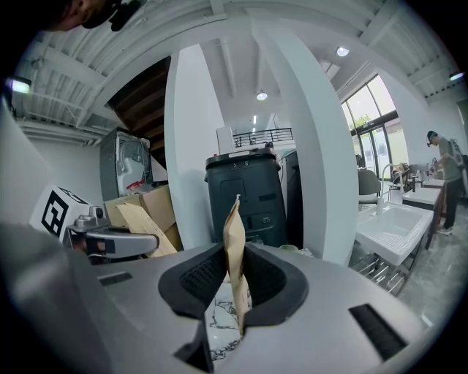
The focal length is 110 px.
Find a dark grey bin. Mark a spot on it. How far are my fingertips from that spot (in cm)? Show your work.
Where the fingertips would meet: pixel (228, 239), depth ≈ 10.7 cm
Dark grey bin: pixel (244, 193), depth ≈ 72.2 cm
Forward = object depth - fingertip depth = 72.2 - 10.7 = 61.5 cm
Right of the fingertips ≈ 6.7 cm
Down from the fingertips ≈ -0.8 cm
Straight-line distance = sqrt(forward^2 + right^2 + down^2) = sqrt(61.5^2 + 6.7^2 + (-0.8)^2) = 61.9 cm
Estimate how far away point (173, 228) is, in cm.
69.6
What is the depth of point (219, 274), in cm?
8.2
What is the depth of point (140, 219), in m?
0.13
